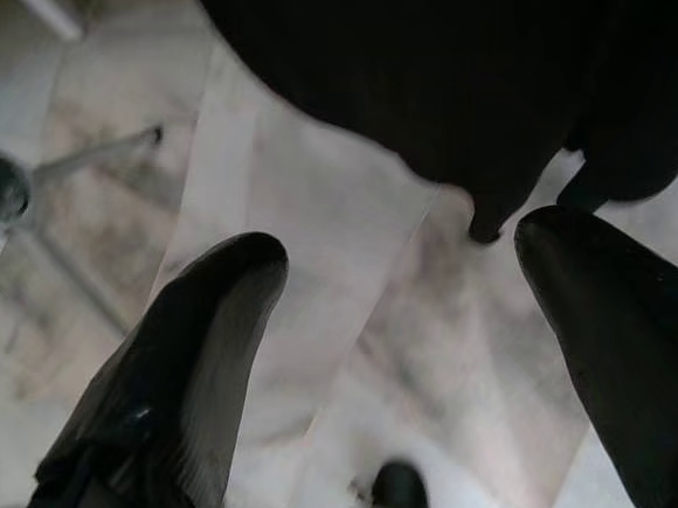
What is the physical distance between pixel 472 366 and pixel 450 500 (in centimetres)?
17.3

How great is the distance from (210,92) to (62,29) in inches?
12.50

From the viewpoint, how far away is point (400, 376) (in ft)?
2.129

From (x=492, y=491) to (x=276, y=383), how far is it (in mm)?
318

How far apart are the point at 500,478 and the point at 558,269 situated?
61.0 cm

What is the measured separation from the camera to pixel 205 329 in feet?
0.208

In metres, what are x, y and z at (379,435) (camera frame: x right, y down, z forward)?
(0.054, 0.246, 0.638)

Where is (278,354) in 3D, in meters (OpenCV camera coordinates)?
(-0.089, 0.147, 0.688)

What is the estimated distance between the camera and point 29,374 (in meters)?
0.787

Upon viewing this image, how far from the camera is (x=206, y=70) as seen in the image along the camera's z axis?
0.824 metres

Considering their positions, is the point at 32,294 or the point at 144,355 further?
the point at 32,294

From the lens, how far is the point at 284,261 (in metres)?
0.104

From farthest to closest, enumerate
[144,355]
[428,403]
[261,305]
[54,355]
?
[54,355] > [428,403] > [261,305] > [144,355]

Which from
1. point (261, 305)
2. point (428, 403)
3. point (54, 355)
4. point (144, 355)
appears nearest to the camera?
point (144, 355)

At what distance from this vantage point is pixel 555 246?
88 mm

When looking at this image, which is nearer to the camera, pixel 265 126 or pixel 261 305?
pixel 261 305

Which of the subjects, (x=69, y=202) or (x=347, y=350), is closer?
(x=347, y=350)

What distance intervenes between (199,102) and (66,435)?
83.8 centimetres

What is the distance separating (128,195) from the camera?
807 mm

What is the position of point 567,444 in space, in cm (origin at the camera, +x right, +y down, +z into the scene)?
(28.8, 24.0, 59.7)

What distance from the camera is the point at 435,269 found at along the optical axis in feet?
2.198

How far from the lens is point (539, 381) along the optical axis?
616mm

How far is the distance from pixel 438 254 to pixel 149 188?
19.68 inches
